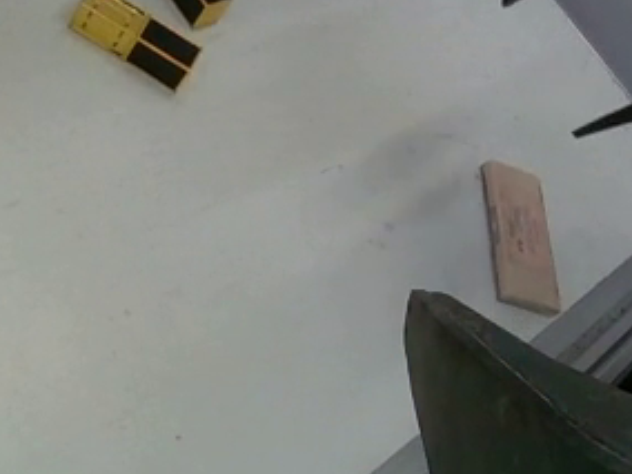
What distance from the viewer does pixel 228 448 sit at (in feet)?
1.397

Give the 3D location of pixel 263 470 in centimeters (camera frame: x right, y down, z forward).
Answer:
(-2.6, 11.4, 43.2)

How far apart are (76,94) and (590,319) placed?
37.0 centimetres

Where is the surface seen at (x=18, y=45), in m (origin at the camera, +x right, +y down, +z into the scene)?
(-0.163, -0.105, 0.462)

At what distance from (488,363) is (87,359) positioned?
323mm

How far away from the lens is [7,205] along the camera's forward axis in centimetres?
41.7

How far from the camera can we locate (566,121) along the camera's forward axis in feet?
2.323

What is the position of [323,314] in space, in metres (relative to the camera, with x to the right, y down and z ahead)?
(0.003, 0.043, 0.494)

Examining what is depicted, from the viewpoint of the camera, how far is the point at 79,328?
1.346ft

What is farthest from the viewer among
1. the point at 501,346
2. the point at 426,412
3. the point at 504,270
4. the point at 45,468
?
the point at 504,270

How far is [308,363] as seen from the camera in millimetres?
474

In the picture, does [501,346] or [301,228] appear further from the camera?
[301,228]

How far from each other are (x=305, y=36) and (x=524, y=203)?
0.187m

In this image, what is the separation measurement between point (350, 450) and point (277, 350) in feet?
0.209

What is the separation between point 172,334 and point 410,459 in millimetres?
148

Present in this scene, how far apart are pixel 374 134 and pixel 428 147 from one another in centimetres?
4.3

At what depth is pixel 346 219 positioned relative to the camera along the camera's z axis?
0.535m

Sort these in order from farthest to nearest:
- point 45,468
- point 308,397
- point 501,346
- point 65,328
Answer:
point 308,397
point 65,328
point 45,468
point 501,346

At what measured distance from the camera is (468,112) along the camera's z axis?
648 mm

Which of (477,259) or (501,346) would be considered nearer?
(501,346)

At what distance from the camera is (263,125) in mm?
534

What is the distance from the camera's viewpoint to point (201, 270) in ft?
1.518
